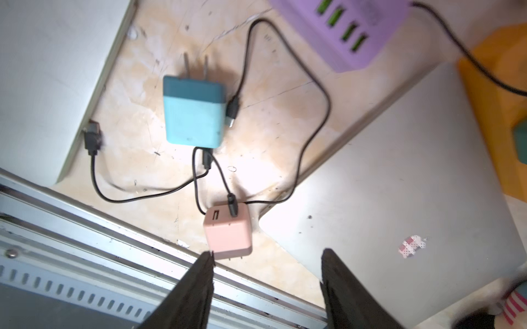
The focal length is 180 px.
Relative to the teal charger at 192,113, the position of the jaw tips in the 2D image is lower.
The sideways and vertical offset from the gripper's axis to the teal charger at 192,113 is 2.1 inches to the left and 2.3 inches up.
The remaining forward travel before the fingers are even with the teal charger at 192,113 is 2.7 inches.
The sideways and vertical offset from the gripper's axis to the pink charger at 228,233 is 1.3 inches to the left and 1.5 inches down.
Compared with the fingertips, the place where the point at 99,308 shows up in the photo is lower.
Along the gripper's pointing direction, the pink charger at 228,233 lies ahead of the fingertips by 2.3 inches.
